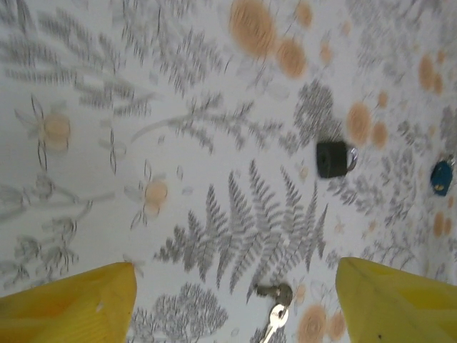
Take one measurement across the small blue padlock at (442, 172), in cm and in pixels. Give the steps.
Physical size ≈ 4.9 cm
Endpoints: (437, 194), (445, 160)
Apparent size = √((445 − 437)² + (194 − 160)²) = 35 px
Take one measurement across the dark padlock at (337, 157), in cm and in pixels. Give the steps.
Physical size ≈ 3.0 cm
Endpoints: (337, 141), (337, 176)
Apparent size = 176 − 141 = 35 px
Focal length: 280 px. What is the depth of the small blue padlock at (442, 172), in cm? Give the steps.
Distance = focal length × physical size ÷ apparent size = 280 × 4.9 ÷ 35 = 39.2 cm
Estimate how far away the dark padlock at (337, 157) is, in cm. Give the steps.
Distance = focal length × physical size ÷ apparent size = 280 × 3.0 ÷ 35 = 24.0 cm
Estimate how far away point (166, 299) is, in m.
0.164
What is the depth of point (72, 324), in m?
0.060
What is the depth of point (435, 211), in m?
0.401
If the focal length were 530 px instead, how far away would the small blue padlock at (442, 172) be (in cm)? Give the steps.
Distance = focal length × physical size ÷ apparent size = 530 × 4.9 ÷ 35 = 74.2 cm
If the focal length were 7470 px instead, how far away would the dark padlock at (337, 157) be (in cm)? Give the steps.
Distance = focal length × physical size ÷ apparent size = 7470 × 3.0 ÷ 35 = 640.3 cm
